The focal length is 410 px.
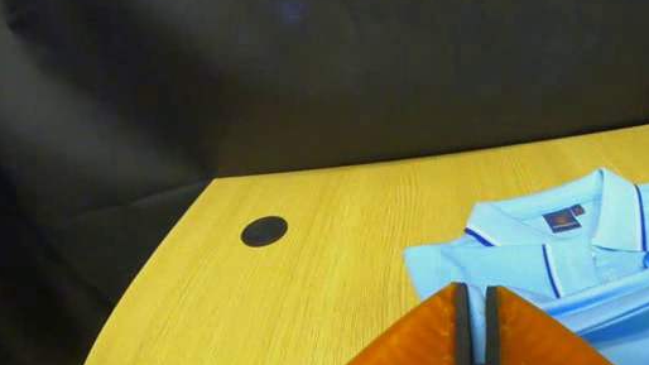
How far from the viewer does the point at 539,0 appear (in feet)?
1.097

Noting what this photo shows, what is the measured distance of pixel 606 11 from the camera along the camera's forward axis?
1.052 feet

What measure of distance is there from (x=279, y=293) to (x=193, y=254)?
0.131 metres

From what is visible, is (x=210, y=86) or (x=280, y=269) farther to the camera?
(x=210, y=86)

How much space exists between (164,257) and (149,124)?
198 millimetres

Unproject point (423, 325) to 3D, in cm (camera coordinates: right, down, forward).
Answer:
(2.7, 5.1, 11.7)

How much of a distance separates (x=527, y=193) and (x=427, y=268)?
154mm

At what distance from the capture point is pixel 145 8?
418mm

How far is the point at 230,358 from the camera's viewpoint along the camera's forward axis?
28.2 cm

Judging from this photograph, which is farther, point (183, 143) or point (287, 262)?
point (183, 143)

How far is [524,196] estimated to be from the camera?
0.350m

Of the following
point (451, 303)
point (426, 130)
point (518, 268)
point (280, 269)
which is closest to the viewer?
point (451, 303)

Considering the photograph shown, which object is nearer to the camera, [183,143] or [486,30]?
[486,30]

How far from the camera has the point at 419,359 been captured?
0.099 meters

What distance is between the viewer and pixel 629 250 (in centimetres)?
24.2

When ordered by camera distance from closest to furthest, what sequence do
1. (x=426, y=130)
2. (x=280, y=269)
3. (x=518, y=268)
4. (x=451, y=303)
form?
1. (x=451, y=303)
2. (x=518, y=268)
3. (x=280, y=269)
4. (x=426, y=130)

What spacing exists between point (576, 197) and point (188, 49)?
1.503ft

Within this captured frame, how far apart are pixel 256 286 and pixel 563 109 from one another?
402 millimetres

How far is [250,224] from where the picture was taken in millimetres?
446

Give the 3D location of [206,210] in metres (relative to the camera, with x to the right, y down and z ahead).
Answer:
(-0.152, 0.042, 0.498)

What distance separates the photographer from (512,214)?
0.335 meters

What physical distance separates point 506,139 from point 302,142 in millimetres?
251

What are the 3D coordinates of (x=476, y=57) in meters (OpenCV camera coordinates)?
(0.157, -0.152, 0.389)
